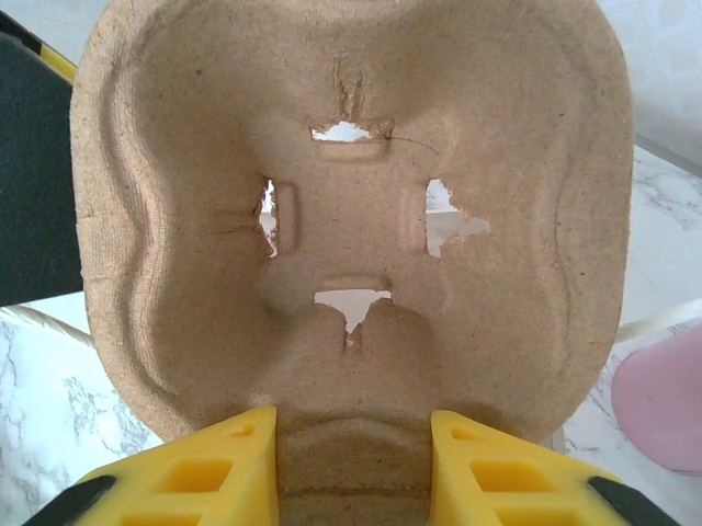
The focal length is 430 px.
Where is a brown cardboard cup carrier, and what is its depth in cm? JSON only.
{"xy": [496, 98], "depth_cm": 8.9}
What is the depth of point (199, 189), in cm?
9.2
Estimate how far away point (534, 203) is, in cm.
8.6
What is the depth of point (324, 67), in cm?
8.9
